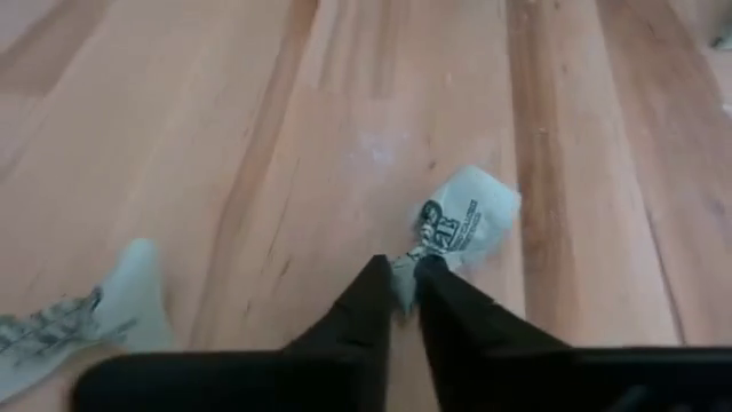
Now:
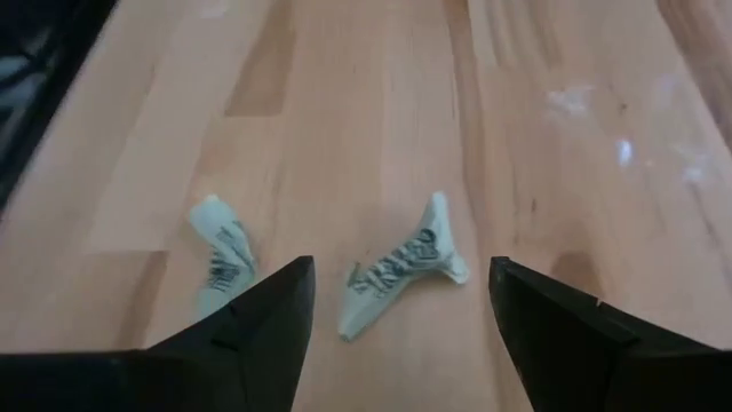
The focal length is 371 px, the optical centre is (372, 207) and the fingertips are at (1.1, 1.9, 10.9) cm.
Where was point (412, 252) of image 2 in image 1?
[63, 317]
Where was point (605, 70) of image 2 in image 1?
[431, 118]
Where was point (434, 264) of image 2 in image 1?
[96, 336]
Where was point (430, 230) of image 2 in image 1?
[101, 289]
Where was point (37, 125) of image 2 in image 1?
out of view
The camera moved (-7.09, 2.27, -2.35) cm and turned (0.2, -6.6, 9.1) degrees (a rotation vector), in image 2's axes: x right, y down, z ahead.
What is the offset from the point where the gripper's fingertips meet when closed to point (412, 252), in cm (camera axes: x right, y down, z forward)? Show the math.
Match in image 1: (63, 317)
Lens distortion: small
With the camera's turn undone = (63, 317) rotated by (-0.2, 6.6, -9.1) degrees = (148, 350)
Shift in x = 148 - 412 = -264 px
Pixels from centre = 148 - 372 = -224 px
Depth = (focal length * move right - pixels from centre * move ahead) / shift = (371 * (-7.09) - (-224) * (-2.35)) / (-264) = (-2630.39 - 526.4) / (-264) = -3156.79 / (-264) = 12.0 cm
Right of the camera = (x - centre x) * depth / focal length = (412 - 372) * 12.0 / 371 = 1.3 cm
Down from the camera = (y - centre y) * depth / focal length = (252 - 207) * 12.0 / 371 = 1.5 cm
Offset = (right, down, depth) - fingertips = (1.3, 1.5, 12.0) - (1.1, 1.9, 10.9) = (0.2, -0.4, 1.1) cm
Between the fingers? maybe
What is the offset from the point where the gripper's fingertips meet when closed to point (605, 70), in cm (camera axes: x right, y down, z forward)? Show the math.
Match in image 1: (431, 118)
Lens distortion: small
With the camera's turn undone = (431, 118) rotated by (-0.2, 6.6, -9.1) degrees = (460, 105)
Shift in x = 460 - 605 = -145 px
Pixels from centre = 460 - 372 = 88 px
Depth = (focal length * move right - pixels from centre * move ahead) / shift = (371 * (-7.09) - 88 * (-2.35)) / (-145) = (-2630.39 - (-206.8)) / (-145) = -2423.59 / (-145) = 16.7 cm
Right of the camera: about 10.6 cm
Down from the camera: about -6.3 cm
Offset = (right, down, depth) - fingertips = (10.6, -6.3, 16.7) - (1.1, 1.9, 10.9) = (9.5, -8.2, 5.8) cm
Between the fingers? no
